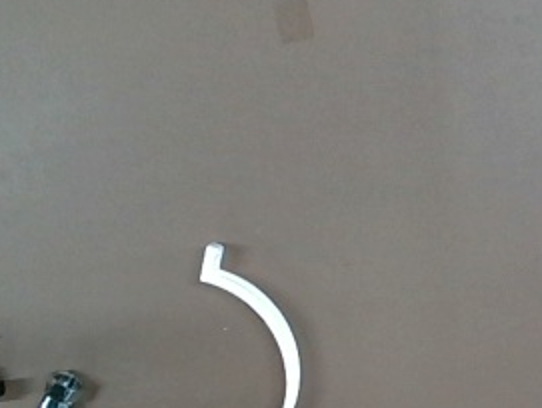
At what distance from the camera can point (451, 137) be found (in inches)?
21.29

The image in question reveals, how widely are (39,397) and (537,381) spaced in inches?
14.58

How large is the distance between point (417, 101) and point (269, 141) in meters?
0.108

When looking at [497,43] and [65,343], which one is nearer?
[497,43]

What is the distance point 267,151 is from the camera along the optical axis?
0.561 m

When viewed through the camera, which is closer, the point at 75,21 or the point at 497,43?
the point at 497,43

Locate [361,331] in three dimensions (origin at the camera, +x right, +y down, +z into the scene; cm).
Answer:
(6.6, 9.3, 55.8)

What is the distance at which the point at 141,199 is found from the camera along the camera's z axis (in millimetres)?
576

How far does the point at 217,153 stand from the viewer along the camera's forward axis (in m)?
0.566

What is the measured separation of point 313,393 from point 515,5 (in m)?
0.312

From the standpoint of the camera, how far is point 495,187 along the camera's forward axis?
21.18 inches

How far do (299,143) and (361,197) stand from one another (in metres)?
0.058

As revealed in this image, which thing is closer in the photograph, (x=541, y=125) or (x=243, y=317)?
(x=541, y=125)

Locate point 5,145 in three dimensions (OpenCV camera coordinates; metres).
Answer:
(-0.188, -0.041, 0.588)

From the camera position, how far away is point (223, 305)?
572mm

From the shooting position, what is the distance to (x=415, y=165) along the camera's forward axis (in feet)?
1.790

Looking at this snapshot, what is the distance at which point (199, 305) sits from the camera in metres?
0.574

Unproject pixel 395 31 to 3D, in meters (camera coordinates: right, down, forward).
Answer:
(0.087, -0.120, 0.543)

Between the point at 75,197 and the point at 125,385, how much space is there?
142mm

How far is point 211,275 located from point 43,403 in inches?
6.19

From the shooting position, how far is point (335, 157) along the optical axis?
1.816 feet
